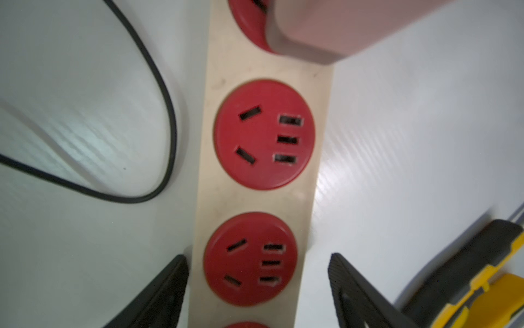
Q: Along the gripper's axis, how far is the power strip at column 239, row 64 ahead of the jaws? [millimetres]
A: 15 mm in the pointing direction.
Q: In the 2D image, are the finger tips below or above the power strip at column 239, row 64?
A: The finger tips appear below the power strip at column 239, row 64 in the 2D image.
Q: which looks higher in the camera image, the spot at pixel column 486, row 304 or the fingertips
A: In the camera image, the fingertips appear higher than the spot at pixel column 486, row 304.
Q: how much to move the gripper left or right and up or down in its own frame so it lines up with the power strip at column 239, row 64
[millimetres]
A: You'd move 8 mm left and 87 mm up.
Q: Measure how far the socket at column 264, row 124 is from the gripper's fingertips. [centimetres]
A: Around 6.7 cm to the socket at column 264, row 124.
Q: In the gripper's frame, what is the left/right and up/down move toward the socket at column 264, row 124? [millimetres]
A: It's 2 mm right and 67 mm up.
